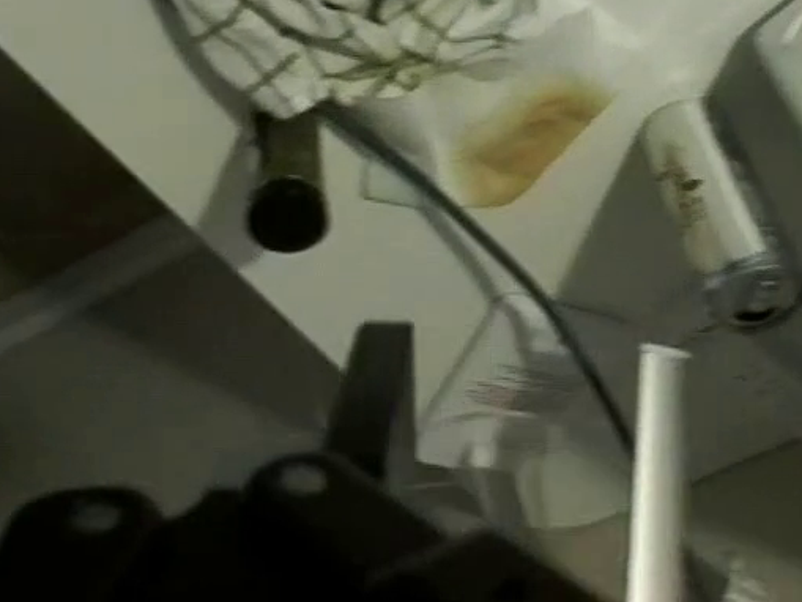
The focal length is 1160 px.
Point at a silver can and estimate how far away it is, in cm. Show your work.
Position in the image: (752, 282)
Endpoints: (679, 234), (756, 193)
Size in the image = √((756 - 679)² + (234 - 193)²) = 87 px
Actual size ≈ 4.8 cm
Depth = focal length · actual size / size in the image = 1160 · 4.8 / 87 = 64.0 cm
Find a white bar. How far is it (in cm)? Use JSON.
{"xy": [654, 590], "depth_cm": 64.4}
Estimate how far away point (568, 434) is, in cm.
90.9
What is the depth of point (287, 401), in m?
1.318
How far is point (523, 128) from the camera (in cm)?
71.0
